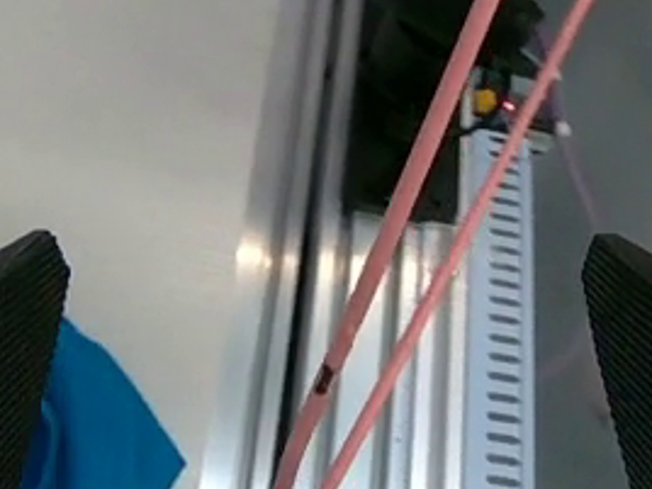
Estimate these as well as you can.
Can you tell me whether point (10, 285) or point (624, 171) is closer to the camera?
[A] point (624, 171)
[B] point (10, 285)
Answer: [B]
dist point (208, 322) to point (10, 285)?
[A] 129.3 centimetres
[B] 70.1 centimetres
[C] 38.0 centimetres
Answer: [C]
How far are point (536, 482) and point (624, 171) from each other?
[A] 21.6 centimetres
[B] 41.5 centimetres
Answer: [A]
